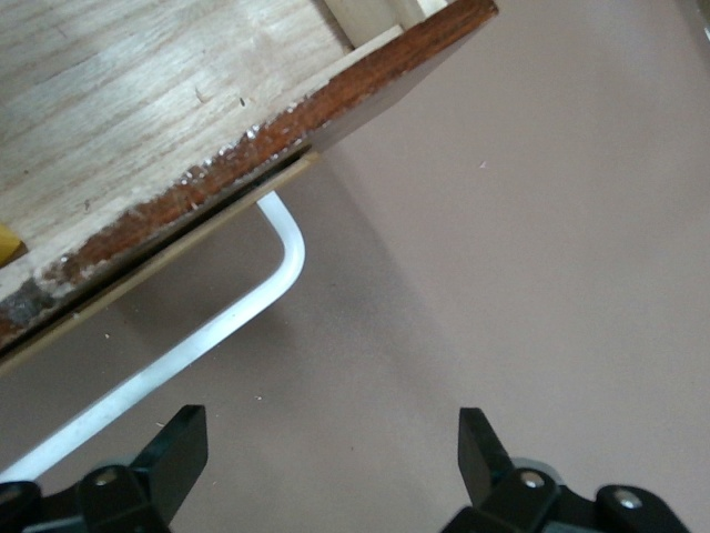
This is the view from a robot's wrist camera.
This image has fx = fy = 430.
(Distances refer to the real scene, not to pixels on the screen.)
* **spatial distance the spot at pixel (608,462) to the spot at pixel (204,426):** 36.1 cm
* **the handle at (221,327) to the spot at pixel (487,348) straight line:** 24.2 cm
